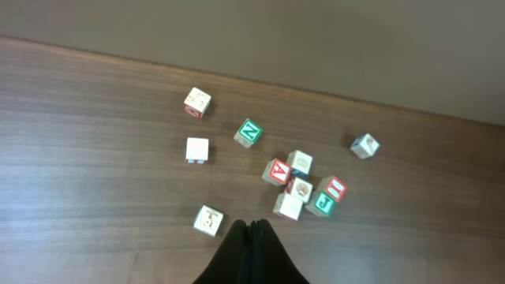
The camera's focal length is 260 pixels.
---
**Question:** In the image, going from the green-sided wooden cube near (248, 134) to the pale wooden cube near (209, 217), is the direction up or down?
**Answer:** Down.

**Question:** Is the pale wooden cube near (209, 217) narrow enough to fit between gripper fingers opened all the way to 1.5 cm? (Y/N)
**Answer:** N.

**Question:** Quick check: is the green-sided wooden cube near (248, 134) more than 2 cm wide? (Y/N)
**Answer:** Y.

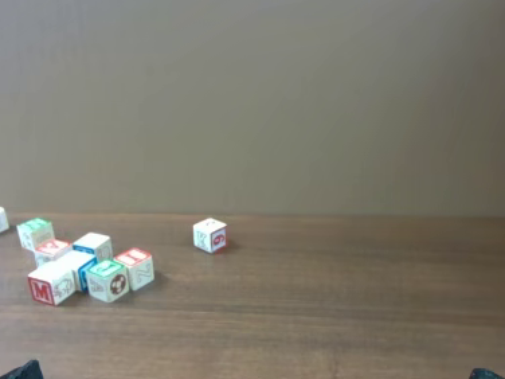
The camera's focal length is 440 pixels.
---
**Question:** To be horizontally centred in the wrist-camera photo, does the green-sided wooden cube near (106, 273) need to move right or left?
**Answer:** Right.

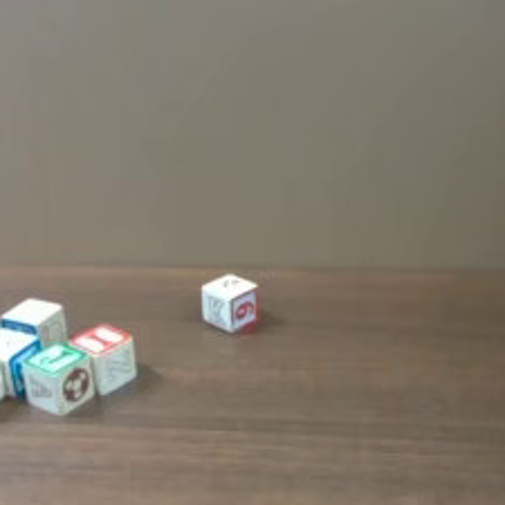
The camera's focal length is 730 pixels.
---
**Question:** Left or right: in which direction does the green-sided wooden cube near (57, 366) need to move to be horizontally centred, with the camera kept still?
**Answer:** Right.

